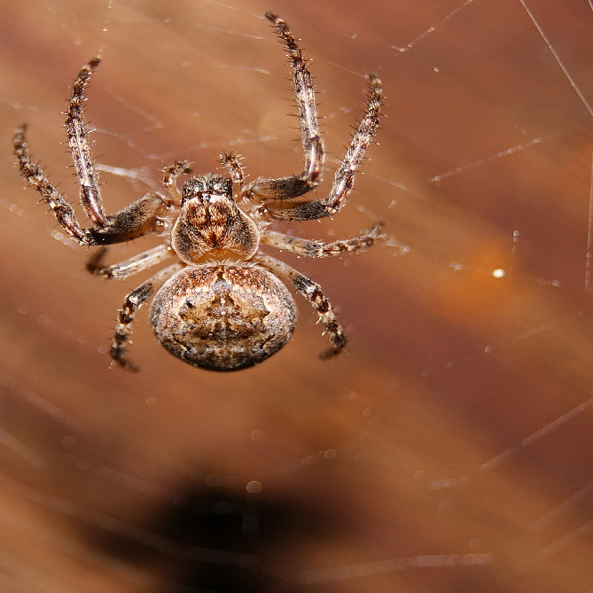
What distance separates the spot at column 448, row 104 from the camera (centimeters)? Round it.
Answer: 4 cm
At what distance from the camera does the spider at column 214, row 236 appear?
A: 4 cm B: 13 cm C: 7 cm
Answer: A
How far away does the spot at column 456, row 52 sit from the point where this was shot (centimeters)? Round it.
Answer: 4 cm
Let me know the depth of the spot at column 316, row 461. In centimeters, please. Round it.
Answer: 4 cm
